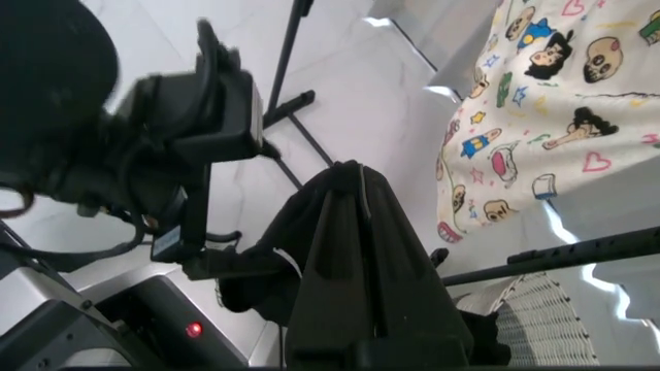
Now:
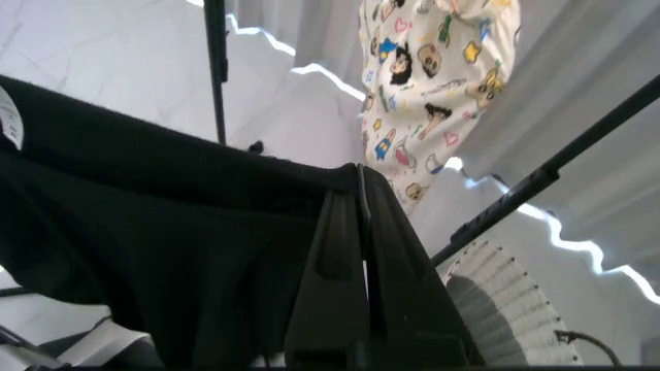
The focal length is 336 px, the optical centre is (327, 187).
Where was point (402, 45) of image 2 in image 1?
[564, 33]
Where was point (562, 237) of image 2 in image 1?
[595, 275]
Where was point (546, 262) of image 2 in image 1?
[570, 295]
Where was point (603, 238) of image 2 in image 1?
[640, 289]
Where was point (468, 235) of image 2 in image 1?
[537, 265]
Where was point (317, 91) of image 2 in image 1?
[383, 50]
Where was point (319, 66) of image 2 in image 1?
[395, 22]
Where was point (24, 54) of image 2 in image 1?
out of view
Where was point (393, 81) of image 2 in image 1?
[529, 73]
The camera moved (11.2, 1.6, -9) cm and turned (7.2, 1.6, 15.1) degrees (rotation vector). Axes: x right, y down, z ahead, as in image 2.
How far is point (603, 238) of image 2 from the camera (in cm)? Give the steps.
Match in image 1: (640, 289)
Lens distortion: small
Corrected for the turn = (640, 289) rotated by (-7.2, -1.6, -15.1) degrees = (653, 247)
Parallax in x = 653 - 603 = 50 px
Pixels from centre = 653 - 327 = 326 px
Depth = (focal length · move right - pixels from centre · move ahead) / parallax = (336 · 11.2 - 326 · (-9)) / 50 = (3763.2 - (-2934)) / 50 = 6697.2 / 50 = 133.9 cm
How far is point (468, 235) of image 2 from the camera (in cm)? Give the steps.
Match in image 1: (537, 265)
Lens distortion: small
Corrected for the turn = (537, 265) rotated by (-7.2, -1.6, -15.1) degrees = (548, 251)
Parallax in x = 548 - 468 = 80 px
Pixels from centre = 548 - 327 = 221 px
Depth = (focal length · move right - pixels from centre · move ahead) / parallax = (336 · 11.2 - 221 · (-9)) / 80 = (3763.2 - (-1989)) / 80 = 5752.2 / 80 = 71.9 cm
